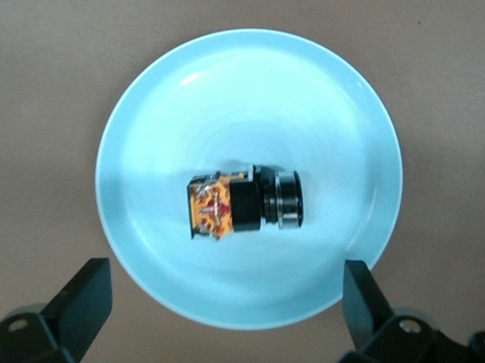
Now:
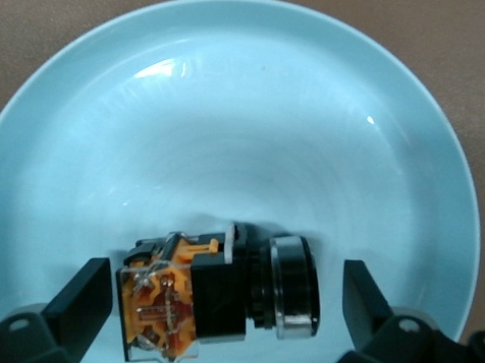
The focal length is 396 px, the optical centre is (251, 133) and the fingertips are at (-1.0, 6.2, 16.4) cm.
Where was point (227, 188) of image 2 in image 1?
[248, 143]
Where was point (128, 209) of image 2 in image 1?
[189, 156]
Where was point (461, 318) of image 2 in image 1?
[391, 220]
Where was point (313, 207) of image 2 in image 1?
[301, 155]
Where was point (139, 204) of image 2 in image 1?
[195, 153]
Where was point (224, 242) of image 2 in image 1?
[247, 174]
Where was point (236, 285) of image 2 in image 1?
[255, 196]
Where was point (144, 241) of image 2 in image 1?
[198, 175]
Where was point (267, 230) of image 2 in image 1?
[273, 168]
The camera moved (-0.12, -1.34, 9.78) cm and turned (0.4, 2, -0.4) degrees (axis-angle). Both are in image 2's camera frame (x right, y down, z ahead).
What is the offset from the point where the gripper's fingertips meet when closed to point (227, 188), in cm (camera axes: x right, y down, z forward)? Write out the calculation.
Same point in image 1: (248, 143)
Lens distortion: small
Without the rotation = (248, 143) rotated by (-0.4, -2, 0.4) degrees = (234, 146)
Shift in y = 146 - 188 = -42 px
Pixels from centre = 146 - 133 = 13 px
Depth = (focal length * move down - pixels from centre * move ahead) / shift = (396 * (-1.34) - 13 * 9.78) / (-42) = (-530.64 - 127.14) / (-42) = -657.78 / (-42) = 15.7 cm
Right of the camera = (x - centre x) * depth / focal length = (227 - 251) * 15.7 / 396 = -1.0 cm
Down from the camera = (y - centre y) * depth / focal length = (188 - 133) * 15.7 / 396 = 2.2 cm
From the fingertips = (right, down, depth) - fingertips = (-1.0, 2.2, 15.7) - (-1.0, 6.2, 16.4) = (0.0, -4.0, -0.7) cm
Between the fingers? no
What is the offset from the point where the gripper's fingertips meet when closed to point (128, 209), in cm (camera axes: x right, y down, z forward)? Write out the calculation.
Same point in image 1: (189, 156)
Lens distortion: small
Without the rotation = (189, 156) rotated by (-0.4, -2, 0.4) degrees = (175, 158)
Shift in y = 158 - 209 = -51 px
Pixels from centre = 158 - 133 = 25 px
Depth = (focal length * move down - pixels from centre * move ahead) / shift = (396 * (-1.34) - 25 * 9.78) / (-51) = (-530.64 - 244.5) / (-51) = -775.14 / (-51) = 15.2 cm
Right of the camera = (x - centre x) * depth / focal length = (128 - 251) * 15.2 / 396 = -4.7 cm
Down from the camera = (y - centre y) * depth / focal length = (209 - 133) * 15.2 / 396 = 2.9 cm
From the fingertips = (right, down, depth) - fingertips = (-4.7, 2.9, 15.2) - (-1.0, 6.2, 16.4) = (-3.7, -3.3, -1.2) cm
Between the fingers? no
